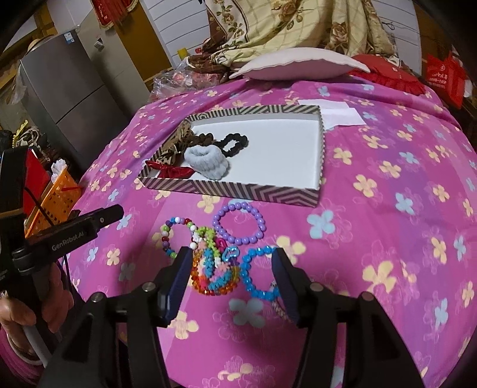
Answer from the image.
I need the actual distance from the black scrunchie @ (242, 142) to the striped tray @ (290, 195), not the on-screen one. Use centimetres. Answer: Approximately 16.6 cm.
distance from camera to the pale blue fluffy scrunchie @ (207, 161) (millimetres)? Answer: It's about 271 mm away.
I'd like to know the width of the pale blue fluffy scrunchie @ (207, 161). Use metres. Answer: About 0.051 m, judging by the image.
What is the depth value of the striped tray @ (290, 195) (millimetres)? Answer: Around 215 mm.
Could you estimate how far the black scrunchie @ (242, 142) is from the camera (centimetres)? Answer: About 33.2 cm from the camera.
